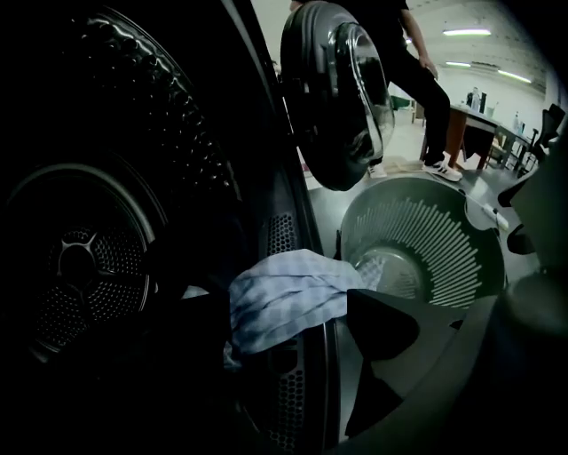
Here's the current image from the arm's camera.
### From where the camera stands, is the spot at (272, 233) or the spot at (395, 181) closer?
a: the spot at (395, 181) b: the spot at (272, 233)
b: the spot at (272, 233)

### Give me the direct distance from the spot at (385, 274) to the spot at (399, 252).
a: 38 millimeters b: 62 millimeters c: 100 millimeters d: 161 millimeters
c: 100 millimeters

### Quick one: the spot at (399, 252) or the spot at (276, 252), which is farther out from the camera?
a: the spot at (399, 252) b: the spot at (276, 252)
a: the spot at (399, 252)

### The spot at (385, 274) vs the spot at (289, 217): is the first one farther from the camera?
a: Yes b: No
a: Yes

### please estimate depth for the spot at (298, 242)
a: 102 millimeters b: 592 millimeters c: 183 millimeters d: 329 millimeters
c: 183 millimeters

